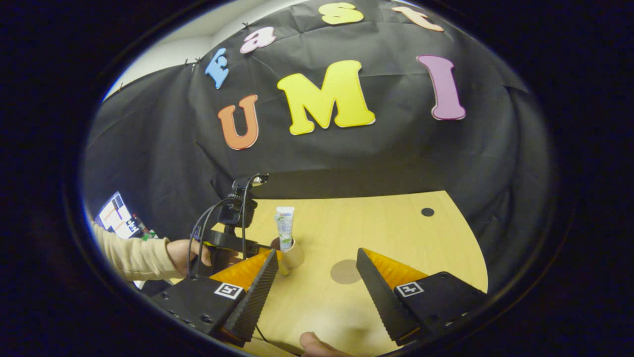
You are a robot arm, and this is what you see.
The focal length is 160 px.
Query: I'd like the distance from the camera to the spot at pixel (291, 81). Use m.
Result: 0.547 metres
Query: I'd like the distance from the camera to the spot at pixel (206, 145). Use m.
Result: 0.882 metres
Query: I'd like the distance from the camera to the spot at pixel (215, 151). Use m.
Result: 0.890 metres
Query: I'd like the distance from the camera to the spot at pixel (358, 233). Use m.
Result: 0.476 metres
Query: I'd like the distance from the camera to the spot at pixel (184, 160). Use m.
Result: 0.802 metres
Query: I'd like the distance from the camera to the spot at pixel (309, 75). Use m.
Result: 0.503 metres
